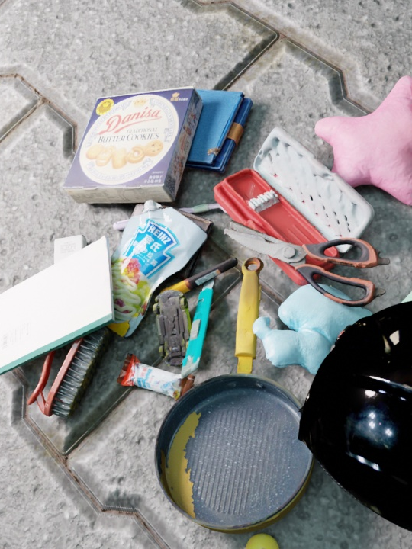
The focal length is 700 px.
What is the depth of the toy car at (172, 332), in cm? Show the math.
Opposite edges: (169, 289), (180, 366)
Real span across the line of sight ≈ 10.7 cm
Apparent span = √((180 - 169)² + (366 - 289)²) = 78 px
Depth = focal length · real span / apparent span = 700 · 10.7 / 78 = 96.0 cm
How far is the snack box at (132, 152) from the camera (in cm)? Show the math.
Opposite edges: (64, 190), (197, 94)
Real span across the line of sight ≈ 25.0 cm
Apparent span = √((197 - 64)² + (190 - 94)²) = 164 px
Depth = focal length · real span / apparent span = 700 · 25.0 / 164 = 106.7 cm
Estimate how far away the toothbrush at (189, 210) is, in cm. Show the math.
Opposite edges: (113, 226), (220, 205)
Real span across the line of sight ≈ 16.2 cm
Apparent span = √((220 - 113)² + (226 - 205)²) = 109 px
Depth = focal length · real span / apparent span = 700 · 16.2 / 109 = 104.0 cm
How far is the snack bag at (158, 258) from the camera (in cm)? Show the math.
Opposite edges: (207, 223), (119, 335)
Real span across the line of sight ≈ 20.3 cm
Apparent span = √((207 - 119)² + (335 - 223)²) = 142 px
Depth = focal length · real span / apparent span = 700 · 20.3 / 142 = 100.1 cm
